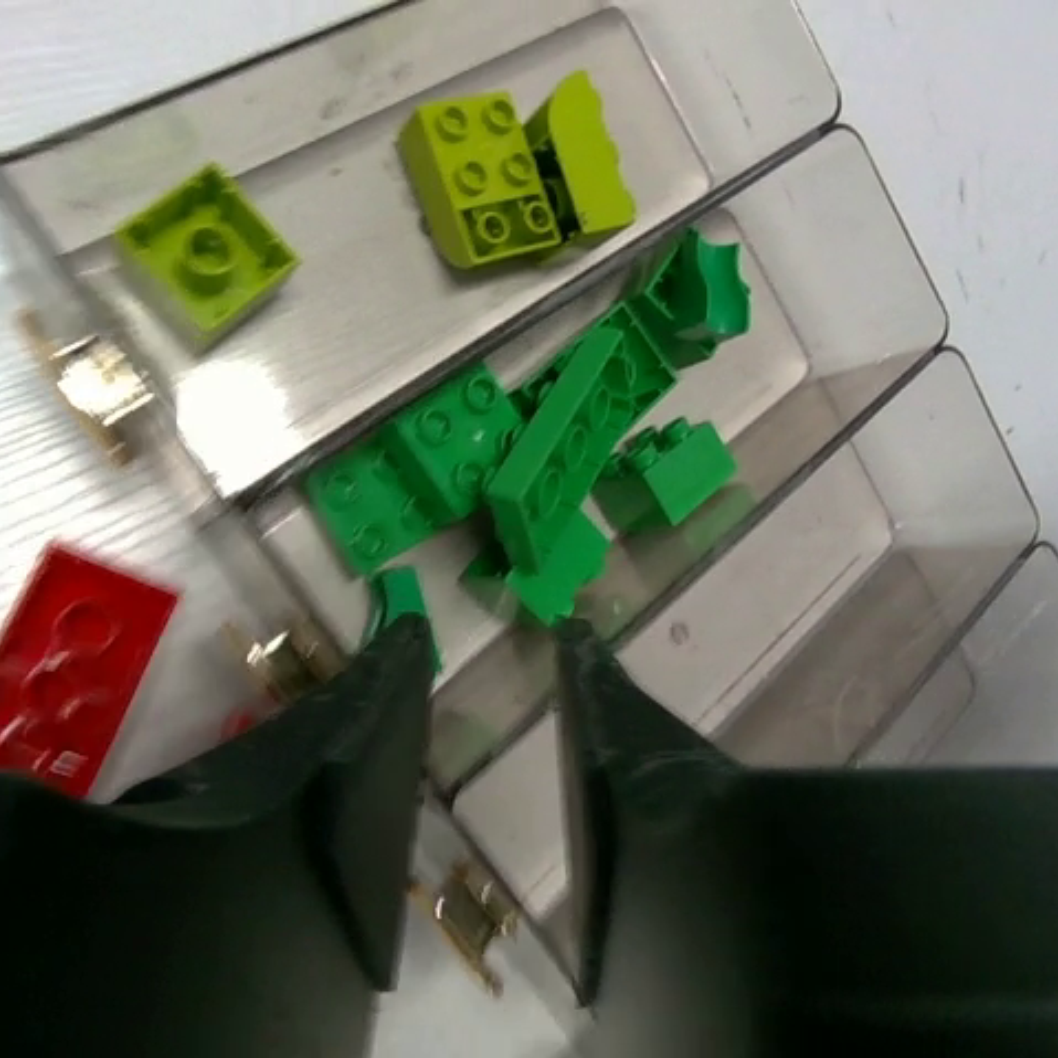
### To tow the yellow-green lego at (473, 171) farther from the small green lego at (208, 259), which way should the robot drag it, left or right?
Right.

### To find the green brick at (374, 517) in the image after spotting the small green lego at (208, 259), should I look left or right?
Right.

